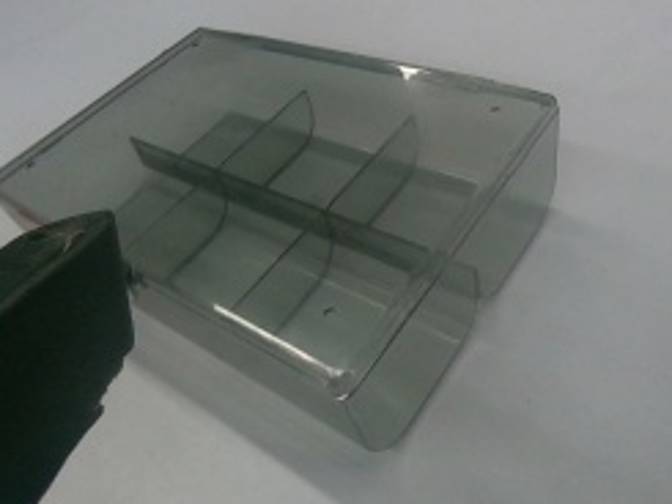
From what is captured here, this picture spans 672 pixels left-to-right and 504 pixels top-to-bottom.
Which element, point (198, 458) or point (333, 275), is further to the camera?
point (333, 275)

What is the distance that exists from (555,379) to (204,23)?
13.58 inches

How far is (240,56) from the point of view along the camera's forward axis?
11.12 inches

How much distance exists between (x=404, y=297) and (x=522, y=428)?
5.6 cm

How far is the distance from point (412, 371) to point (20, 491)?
114mm

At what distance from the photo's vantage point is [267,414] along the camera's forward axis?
0.642 ft

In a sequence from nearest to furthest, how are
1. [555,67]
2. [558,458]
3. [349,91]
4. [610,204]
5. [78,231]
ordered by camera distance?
[78,231], [558,458], [610,204], [349,91], [555,67]

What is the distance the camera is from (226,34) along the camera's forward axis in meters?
0.286

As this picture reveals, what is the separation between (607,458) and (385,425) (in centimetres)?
6.1

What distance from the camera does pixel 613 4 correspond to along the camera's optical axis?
31.0 cm

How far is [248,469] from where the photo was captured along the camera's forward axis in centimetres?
18.5

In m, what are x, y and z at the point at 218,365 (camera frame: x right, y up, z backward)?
(-0.041, -0.040, -0.214)

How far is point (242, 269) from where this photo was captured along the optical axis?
0.790 ft

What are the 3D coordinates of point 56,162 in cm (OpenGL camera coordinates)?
(-11.3, 3.6, -24.9)

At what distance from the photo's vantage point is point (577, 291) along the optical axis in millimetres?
197

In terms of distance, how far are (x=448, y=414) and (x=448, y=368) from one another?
0.053 ft

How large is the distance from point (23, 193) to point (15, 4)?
387 mm

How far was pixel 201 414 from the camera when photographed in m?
0.202

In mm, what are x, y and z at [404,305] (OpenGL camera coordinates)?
(18, -14, -154)

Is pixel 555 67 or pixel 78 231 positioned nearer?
pixel 78 231

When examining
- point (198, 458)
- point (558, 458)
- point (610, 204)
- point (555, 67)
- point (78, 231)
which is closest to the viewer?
point (78, 231)

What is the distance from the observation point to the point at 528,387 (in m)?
0.179

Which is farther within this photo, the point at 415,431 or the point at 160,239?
the point at 160,239
